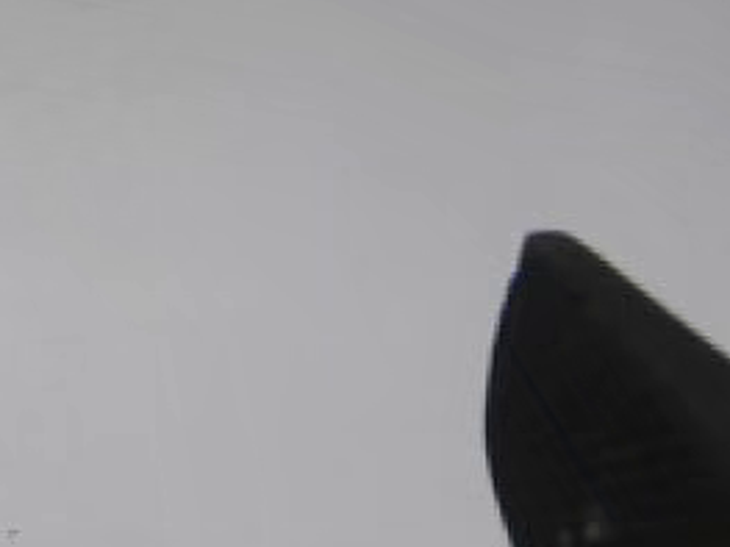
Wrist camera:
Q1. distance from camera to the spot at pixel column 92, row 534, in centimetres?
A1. Approx. 28.1 centimetres.

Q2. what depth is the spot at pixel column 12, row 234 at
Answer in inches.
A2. Approx. 11.8 inches.

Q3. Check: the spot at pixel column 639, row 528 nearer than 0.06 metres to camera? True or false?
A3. False.

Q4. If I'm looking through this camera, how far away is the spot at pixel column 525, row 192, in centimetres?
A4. Approx. 32.1 centimetres.

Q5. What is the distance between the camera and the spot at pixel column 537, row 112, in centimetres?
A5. Approx. 32.9 centimetres.

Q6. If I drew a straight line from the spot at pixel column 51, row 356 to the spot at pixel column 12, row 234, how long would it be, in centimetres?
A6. Approx. 3.0 centimetres.

